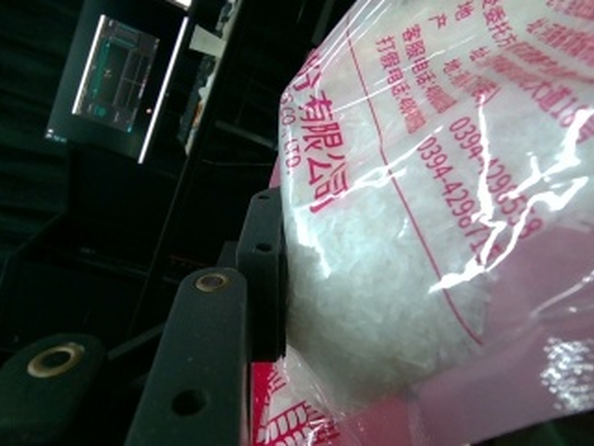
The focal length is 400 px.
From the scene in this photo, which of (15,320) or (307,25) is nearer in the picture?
(307,25)

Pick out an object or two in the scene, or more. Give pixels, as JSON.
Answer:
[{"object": "bag", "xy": [437, 231]}]

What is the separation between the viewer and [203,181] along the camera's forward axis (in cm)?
168.9

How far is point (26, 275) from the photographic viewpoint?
1.606 meters

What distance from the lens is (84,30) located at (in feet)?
5.110

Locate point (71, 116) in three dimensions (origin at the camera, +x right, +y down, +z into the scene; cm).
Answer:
(-88.7, -42.1, 160.6)

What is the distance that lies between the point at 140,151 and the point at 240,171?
41.9cm

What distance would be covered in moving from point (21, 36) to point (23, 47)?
1.77 inches

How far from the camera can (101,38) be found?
157.2 centimetres

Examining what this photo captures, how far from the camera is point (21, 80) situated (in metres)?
1.830

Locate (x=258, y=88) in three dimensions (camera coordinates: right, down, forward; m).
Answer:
(-0.172, -0.614, 1.844)

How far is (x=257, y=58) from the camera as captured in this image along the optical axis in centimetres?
194.8

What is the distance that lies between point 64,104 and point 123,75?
0.838 feet

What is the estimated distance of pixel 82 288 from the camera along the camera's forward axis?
1.663 meters

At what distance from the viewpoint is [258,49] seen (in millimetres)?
1947

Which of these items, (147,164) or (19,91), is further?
(19,91)

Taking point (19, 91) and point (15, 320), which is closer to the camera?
point (15, 320)

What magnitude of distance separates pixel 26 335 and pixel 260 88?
1429 millimetres
